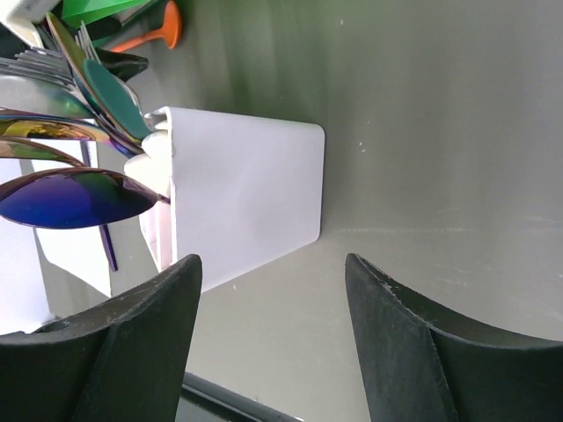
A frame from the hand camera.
> Is the spot at (x=68, y=129) more in the foreground than the spot at (x=438, y=273)? Write 1 for yes and 0 for no.
1
> Where along the depth axis is the spot at (x=215, y=233), counting from the camera? I need it in millimeters. Leave out the unit.
179
> Measure how far the spot at (x=541, y=319) and the spot at (x=420, y=247) are from each other. I need it in millimeters. Leave out the unit.
74
> Depth reading at the spot at (x=545, y=323)? I need it in millimeters. Leave out the unit.
188
> Find the distance between the spot at (x=541, y=319) and the camera. I need it in millimeters. Leave out the unit.
190
> Is the spot at (x=420, y=247) further away from the camera than the spot at (x=95, y=245)? Write 1 for yes and 0 for no.
0
